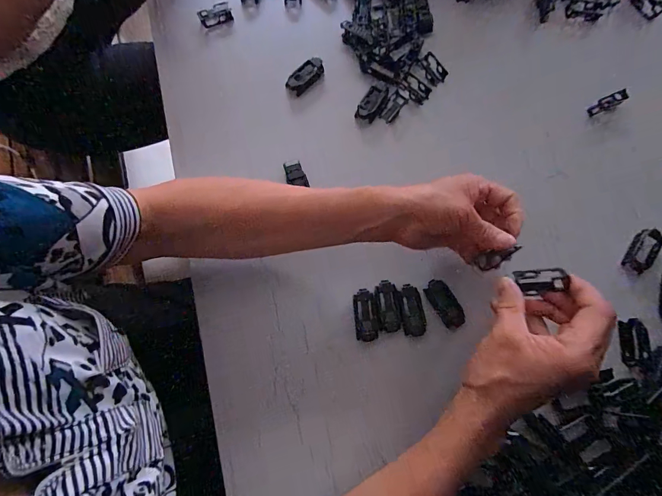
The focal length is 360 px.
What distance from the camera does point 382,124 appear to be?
0.419 meters

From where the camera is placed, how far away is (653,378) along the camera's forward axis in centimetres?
33.8

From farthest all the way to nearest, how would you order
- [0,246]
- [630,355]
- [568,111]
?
[568,111], [630,355], [0,246]

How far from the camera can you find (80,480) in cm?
20.7

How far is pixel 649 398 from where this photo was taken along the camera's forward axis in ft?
1.075

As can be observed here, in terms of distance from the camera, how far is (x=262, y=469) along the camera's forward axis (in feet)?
1.099

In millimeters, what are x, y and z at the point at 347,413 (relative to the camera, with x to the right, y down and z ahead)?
(17, 162, 351)

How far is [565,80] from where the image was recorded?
0.436 m

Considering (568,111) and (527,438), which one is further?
(568,111)

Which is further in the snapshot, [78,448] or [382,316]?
[382,316]

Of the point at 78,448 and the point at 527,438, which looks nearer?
the point at 78,448

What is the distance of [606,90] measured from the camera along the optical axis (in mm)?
431

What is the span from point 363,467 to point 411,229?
0.221 m

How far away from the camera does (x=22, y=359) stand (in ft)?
0.649

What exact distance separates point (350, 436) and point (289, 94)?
0.375 meters

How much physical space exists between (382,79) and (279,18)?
0.156m

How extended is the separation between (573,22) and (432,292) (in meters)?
0.399

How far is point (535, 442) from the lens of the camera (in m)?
0.337

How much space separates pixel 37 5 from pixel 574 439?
691 mm

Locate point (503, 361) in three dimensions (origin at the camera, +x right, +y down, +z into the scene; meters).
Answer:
(0.125, 0.082, 0.260)

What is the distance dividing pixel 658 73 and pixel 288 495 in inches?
24.41

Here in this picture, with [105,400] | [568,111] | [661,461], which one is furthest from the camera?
[568,111]

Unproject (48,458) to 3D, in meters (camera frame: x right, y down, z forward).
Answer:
(-0.158, 0.118, 0.201)
